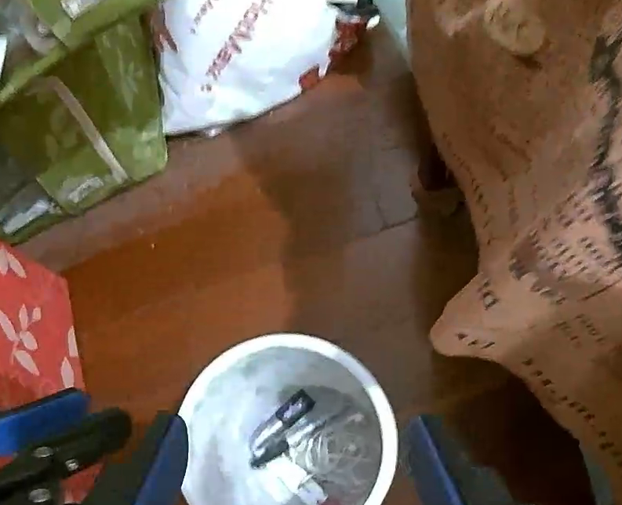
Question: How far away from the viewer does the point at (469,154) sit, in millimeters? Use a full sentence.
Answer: From the viewpoint of this photo, the point at (469,154) is 318 millimeters away.

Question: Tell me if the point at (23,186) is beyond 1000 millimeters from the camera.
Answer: No.

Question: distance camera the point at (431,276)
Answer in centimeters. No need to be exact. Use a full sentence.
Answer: The z-distance from the camera to the point at (431,276) is 59 centimeters.

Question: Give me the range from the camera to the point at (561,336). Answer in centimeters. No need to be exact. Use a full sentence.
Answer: In this image, the depth of the point at (561,336) is roughly 19 centimeters.

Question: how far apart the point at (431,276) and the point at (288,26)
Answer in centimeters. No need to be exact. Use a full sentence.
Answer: The estimated distance from the point at (288,26) to the point at (431,276) is 40 centimeters.

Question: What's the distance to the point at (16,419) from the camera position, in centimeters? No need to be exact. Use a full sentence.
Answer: The z-distance from the camera to the point at (16,419) is 17 centimeters.

